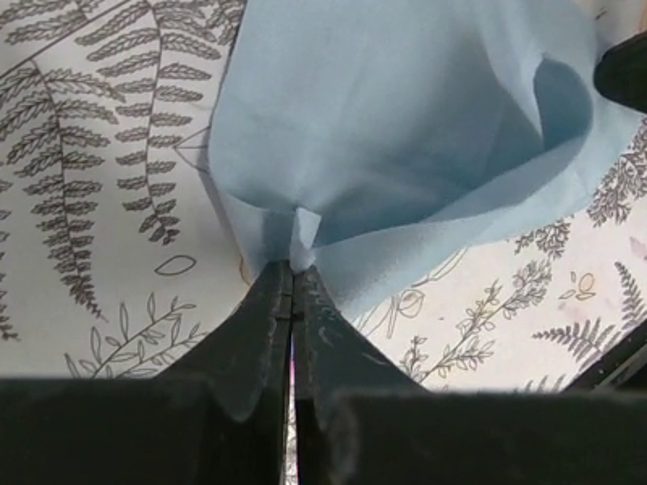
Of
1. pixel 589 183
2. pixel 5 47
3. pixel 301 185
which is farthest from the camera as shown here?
pixel 589 183

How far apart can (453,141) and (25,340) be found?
118 mm

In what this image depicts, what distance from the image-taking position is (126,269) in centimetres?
14.0

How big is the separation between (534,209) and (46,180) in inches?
5.48

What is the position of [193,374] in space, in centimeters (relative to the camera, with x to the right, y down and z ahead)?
(-1.7, 1.7, 8.3)

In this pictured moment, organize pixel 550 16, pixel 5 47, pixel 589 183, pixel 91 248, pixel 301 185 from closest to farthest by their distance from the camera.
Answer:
pixel 5 47, pixel 91 248, pixel 301 185, pixel 550 16, pixel 589 183

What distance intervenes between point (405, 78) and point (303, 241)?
0.162 ft

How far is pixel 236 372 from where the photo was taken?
84 millimetres

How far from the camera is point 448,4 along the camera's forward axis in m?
0.16

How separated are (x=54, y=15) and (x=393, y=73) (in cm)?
8.1

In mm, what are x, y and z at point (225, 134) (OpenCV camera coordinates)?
(-22, -24, 141)

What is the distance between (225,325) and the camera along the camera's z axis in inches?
4.08

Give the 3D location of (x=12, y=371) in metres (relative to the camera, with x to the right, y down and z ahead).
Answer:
(-0.067, 0.028, 0.135)

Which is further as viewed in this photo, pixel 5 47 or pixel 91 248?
pixel 91 248

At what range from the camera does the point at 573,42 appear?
0.19m

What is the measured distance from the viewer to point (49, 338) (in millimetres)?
137

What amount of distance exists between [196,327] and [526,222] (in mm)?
105

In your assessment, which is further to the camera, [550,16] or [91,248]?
[550,16]

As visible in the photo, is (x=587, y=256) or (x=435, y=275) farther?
(x=587, y=256)

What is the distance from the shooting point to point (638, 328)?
25.6 cm

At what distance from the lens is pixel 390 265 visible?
17.0 centimetres

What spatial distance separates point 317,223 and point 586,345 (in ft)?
0.44

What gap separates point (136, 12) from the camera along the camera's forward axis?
0.12 meters
